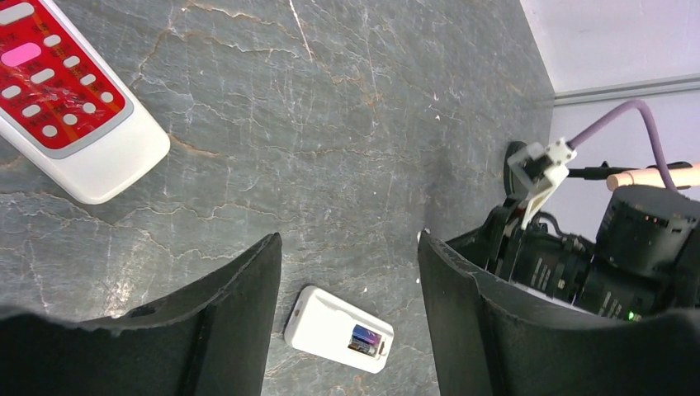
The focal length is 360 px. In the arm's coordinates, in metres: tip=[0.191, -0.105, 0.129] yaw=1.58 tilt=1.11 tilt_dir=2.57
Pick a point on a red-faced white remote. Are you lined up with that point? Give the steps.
Red-faced white remote: pixel (62, 91)
Spot straight below the gripper: (211, 224)
Gap right in the image ≈ -0.078 m
Gap up in the image ≈ 0.068 m
Image right, in the arm's axes = (cos(yaw), sin(yaw)) = (cos(1.58), sin(1.58)) = (-0.009, 1.000)
Image up, in the arm's axes = (-sin(yaw), cos(yaw)) = (-1.000, -0.009)
Move = gap right · image right + gap up · image up = -0.078 · (-0.009, 1.000) + 0.068 · (-1.000, -0.009) = (-0.067, -0.079) m
Target = tip + move = (0.191, -0.105) + (-0.067, -0.079) = (0.124, -0.184) m
Distance to move = √((-0.067)² + (-0.079)²) = 0.104 m
Lined up (within 0.02 m)? 0.104 ≥ 0.02, so no
